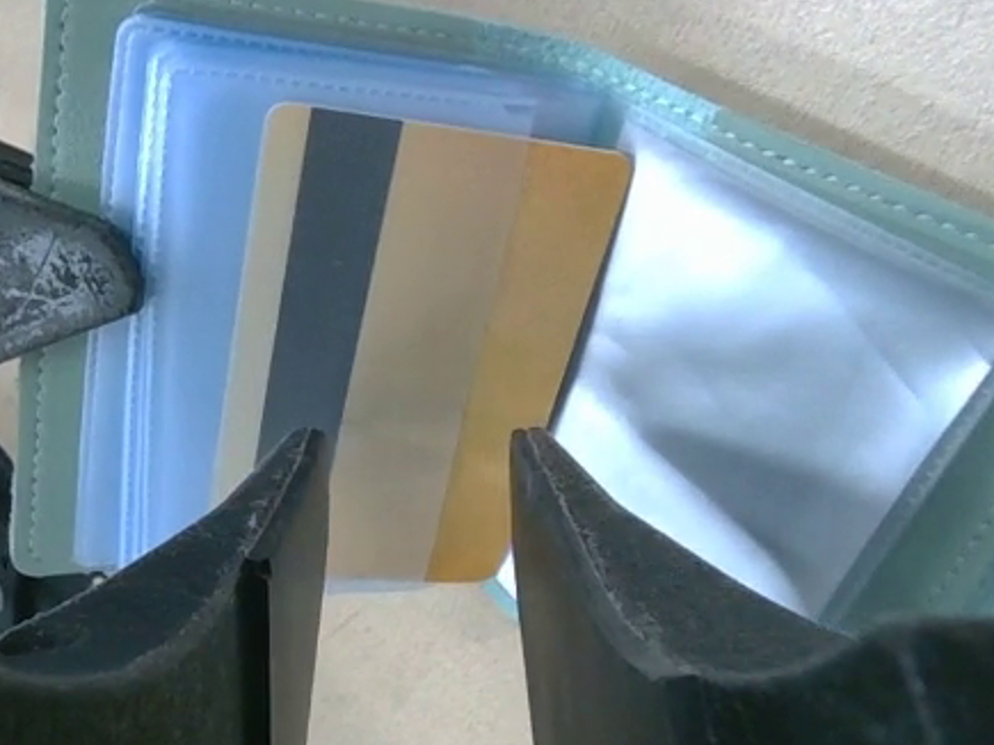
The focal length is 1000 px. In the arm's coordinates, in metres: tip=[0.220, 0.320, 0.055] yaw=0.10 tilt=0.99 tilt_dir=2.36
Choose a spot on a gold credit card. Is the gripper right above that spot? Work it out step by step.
Gold credit card: at (449, 353)
Going straight down, the gripper lands at: (480, 428)
Error right in the picture: about -0.002 m
Error up in the picture: about 0.012 m
Picture right, in the arm's axes = (cos(yaw), sin(yaw)) = (cos(0.10), sin(0.10)) = (0.995, 0.100)
Picture up, in the arm's axes = (-sin(yaw), cos(yaw)) = (-0.100, 0.995)
Move = error right * picture right + error up * picture up = -0.002 * (0.995, 0.100) + 0.012 * (-0.100, 0.995) = (-0.003, 0.012) m
Target = tip + move = (0.220, 0.320) + (-0.003, 0.012) = (0.217, 0.332) m
Length of the move = sqrt((-0.003)^2 + 0.012^2) = 0.012 m
Lined up (within 0.02 m)? 0.012 < 0.02, so yes
